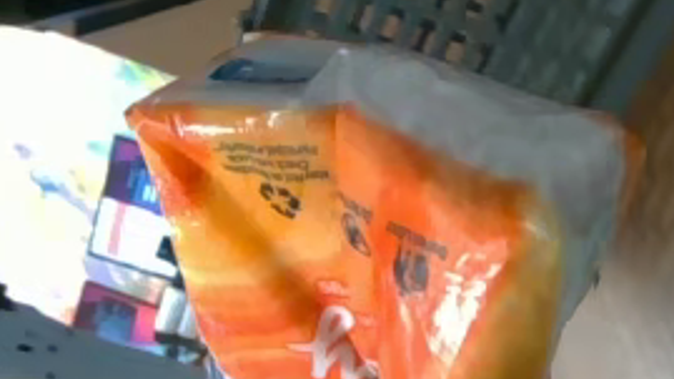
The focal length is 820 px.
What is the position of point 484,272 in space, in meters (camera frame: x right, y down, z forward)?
(0.014, 0.008, 0.076)

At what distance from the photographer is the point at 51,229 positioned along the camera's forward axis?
9.378 ft

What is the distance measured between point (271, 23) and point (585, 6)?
0.210 m

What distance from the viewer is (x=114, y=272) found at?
9.590ft

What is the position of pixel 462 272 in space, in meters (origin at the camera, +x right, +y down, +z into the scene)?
(0.012, 0.008, 0.078)

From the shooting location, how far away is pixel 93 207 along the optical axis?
9.262ft

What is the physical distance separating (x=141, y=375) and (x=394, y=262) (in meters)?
0.468

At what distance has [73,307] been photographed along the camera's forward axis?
2975mm

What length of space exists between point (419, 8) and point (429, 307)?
46.7 cm

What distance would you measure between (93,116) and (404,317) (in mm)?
2715

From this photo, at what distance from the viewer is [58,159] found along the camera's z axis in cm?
273.8

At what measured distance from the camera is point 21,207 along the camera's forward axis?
9.236 feet

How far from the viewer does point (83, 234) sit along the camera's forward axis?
112.82 inches

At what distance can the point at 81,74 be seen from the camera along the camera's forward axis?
2609mm

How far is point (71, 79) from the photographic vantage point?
103.02 inches

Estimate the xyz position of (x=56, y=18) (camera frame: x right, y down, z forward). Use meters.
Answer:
(-0.112, -0.069, 0.339)
